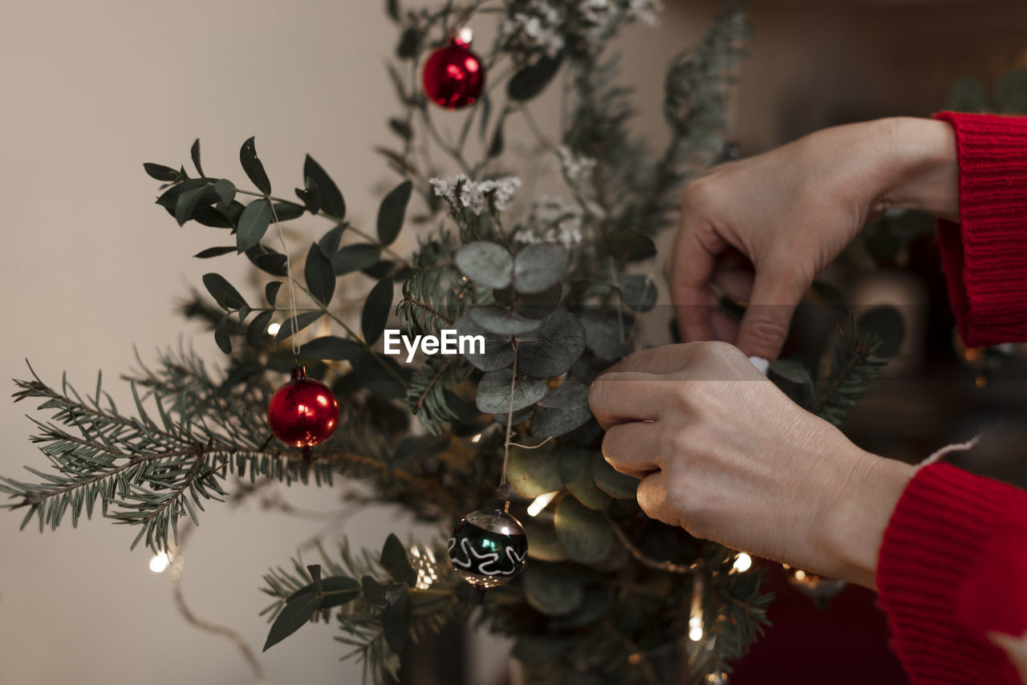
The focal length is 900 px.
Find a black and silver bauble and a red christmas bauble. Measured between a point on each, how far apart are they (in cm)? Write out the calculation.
Black and silver bauble: pixel (488, 549), depth ~ 38.9 cm
Red christmas bauble: pixel (303, 412), depth ~ 40.7 cm
Difference in the image plane ~ 10.1 cm
Depth difference = 40.7 - 38.9 = 1.8 cm
Distance = sqrt(difference in the image plane**2 + depth difference**2) = sqrt(10.1**2 + 1.8**2) = 10.3 cm
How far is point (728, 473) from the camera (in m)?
0.409
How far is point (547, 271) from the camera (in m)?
0.363
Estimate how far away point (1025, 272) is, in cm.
51.5
